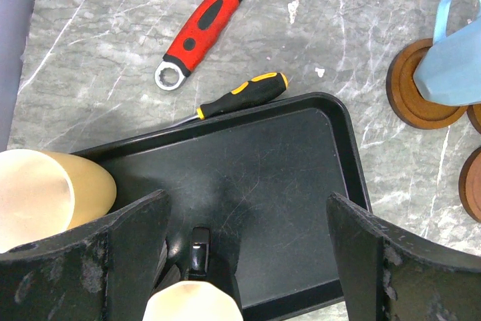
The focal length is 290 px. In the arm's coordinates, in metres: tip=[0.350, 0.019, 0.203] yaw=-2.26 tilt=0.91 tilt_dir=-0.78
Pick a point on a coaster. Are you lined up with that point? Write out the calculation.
Coaster: pixel (425, 115)
Spot straight below the gripper: (233, 179)
Offset right in the image ≈ 0.230 m
Offset up in the image ≈ 0.081 m
Image right, in the arm's axes = (cos(yaw), sin(yaw)) = (cos(-2.26), sin(-2.26)) = (-0.636, -0.772)
Image up, in the arm's axes = (-sin(yaw), cos(yaw)) = (0.772, -0.636)
Move = offset right * image right + offset up * image up = 0.230 * (-0.636, -0.772) + 0.081 * (0.772, -0.636) = (-0.084, -0.229) m
Target = tip + move = (0.350, 0.019) + (-0.084, -0.229) = (0.266, -0.210) m
Distance to move = sqrt((-0.084)^2 + (-0.229)^2) = 0.244 m
Lined up (within 0.02 m)? 0.244 >= 0.02, so no
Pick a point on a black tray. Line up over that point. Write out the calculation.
Black tray: pixel (250, 166)
Spot straight below the gripper: (233, 179)
Offset right in the image ≈ 0.020 m
Offset up in the image ≈ 0.015 m
Image right, in the arm's axes = (cos(yaw), sin(yaw)) = (cos(-2.26), sin(-2.26)) = (-0.636, -0.772)
Image up, in the arm's axes = (-sin(yaw), cos(yaw)) = (0.772, -0.636)
Move = offset right * image right + offset up * image up = 0.020 * (-0.636, -0.772) + 0.015 * (0.772, -0.636) = (-0.001, -0.025) m
Target = tip + move = (0.350, 0.019) + (-0.001, -0.025) = (0.349, -0.006) m
Distance to move = sqrt((-0.001)^2 + (-0.025)^2) = 0.025 m
Lined up before moving (within 0.02 m)? 0.025 >= 0.02, so no
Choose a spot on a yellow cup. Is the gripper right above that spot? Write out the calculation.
Yellow cup: pixel (46, 190)
Spot straight below the gripper: (233, 179)
Offset right in the image ≈ -0.181 m
Offset up in the image ≈ -0.011 m
Image right, in the arm's axes = (cos(yaw), sin(yaw)) = (cos(-2.26), sin(-2.26)) = (-0.636, -0.772)
Image up, in the arm's axes = (-sin(yaw), cos(yaw)) = (0.772, -0.636)
Move = offset right * image right + offset up * image up = -0.181 * (-0.636, -0.772) + (-0.011) * (0.772, -0.636) = (0.107, 0.147) m
Target = tip + move = (0.350, 0.019) + (0.107, 0.147) = (0.457, 0.166) m
Distance to move = sqrt(0.107^2 + 0.147^2) = 0.182 m
Lined up (within 0.02 m)? 0.182 >= 0.02, so no
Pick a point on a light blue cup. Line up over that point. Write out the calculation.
Light blue cup: pixel (455, 80)
Spot straight below the gripper: (233, 179)
Offset right in the image ≈ 0.209 m
Offset up in the image ≈ 0.101 m
Image right, in the arm's axes = (cos(yaw), sin(yaw)) = (cos(-2.26), sin(-2.26)) = (-0.636, -0.772)
Image up, in the arm's axes = (-sin(yaw), cos(yaw)) = (0.772, -0.636)
Move = offset right * image right + offset up * image up = 0.209 * (-0.636, -0.772) + 0.101 * (0.772, -0.636) = (-0.055, -0.226) m
Target = tip + move = (0.350, 0.019) + (-0.055, -0.226) = (0.295, -0.207) m
Distance to move = sqrt((-0.055)^2 + (-0.226)^2) = 0.233 m
Lined up before moving (within 0.02 m)? 0.233 >= 0.02, so no
